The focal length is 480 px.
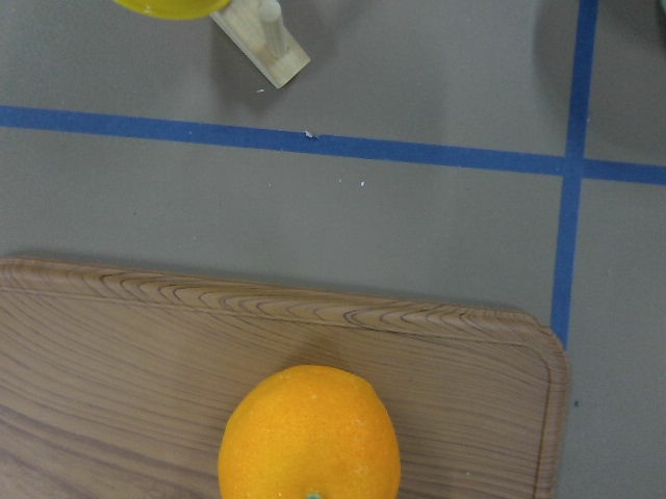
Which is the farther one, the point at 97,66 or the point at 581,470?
the point at 581,470

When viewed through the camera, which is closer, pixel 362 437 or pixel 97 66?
pixel 362 437

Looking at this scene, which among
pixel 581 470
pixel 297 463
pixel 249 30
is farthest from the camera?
pixel 581 470

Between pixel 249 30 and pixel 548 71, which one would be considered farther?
pixel 548 71

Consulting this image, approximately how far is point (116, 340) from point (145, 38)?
0.476 ft

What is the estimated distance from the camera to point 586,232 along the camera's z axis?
251 mm

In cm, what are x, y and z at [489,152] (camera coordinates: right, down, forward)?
(8.0, -5.1, 24.6)

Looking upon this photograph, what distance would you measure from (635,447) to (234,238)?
0.24 metres

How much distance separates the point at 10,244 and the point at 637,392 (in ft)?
1.08

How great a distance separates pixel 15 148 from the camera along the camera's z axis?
0.764 feet

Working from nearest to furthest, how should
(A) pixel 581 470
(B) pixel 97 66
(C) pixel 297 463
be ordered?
(C) pixel 297 463 < (B) pixel 97 66 < (A) pixel 581 470

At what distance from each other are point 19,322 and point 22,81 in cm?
11.5

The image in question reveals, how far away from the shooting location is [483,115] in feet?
0.80

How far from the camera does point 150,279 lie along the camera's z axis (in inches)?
9.03

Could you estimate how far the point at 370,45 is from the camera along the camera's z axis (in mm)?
240

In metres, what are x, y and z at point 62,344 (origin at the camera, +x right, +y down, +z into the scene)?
(-0.126, 0.043, 0.225)

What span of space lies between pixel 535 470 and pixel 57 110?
29.4 centimetres

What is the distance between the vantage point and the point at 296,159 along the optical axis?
241 mm

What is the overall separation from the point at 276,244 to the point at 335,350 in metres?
0.06

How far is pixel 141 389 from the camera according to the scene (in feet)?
0.75

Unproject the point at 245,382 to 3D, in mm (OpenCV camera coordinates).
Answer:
(-42, 62, 230)

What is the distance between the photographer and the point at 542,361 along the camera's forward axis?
240 mm

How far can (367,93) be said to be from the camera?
24.1cm
